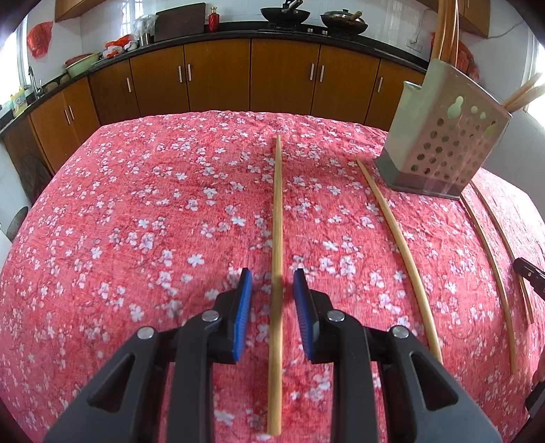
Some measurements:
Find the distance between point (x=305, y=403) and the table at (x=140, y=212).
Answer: 7.1 in
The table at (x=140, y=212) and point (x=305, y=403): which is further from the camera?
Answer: the table at (x=140, y=212)
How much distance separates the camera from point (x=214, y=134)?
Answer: 9.4 in
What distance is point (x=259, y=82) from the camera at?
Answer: 41.2 in
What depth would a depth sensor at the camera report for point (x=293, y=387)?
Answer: 3.5 in
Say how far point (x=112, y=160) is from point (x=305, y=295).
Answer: 10.5 in
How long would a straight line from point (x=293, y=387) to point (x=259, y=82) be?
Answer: 51.6 in
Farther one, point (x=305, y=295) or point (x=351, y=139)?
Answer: point (x=351, y=139)
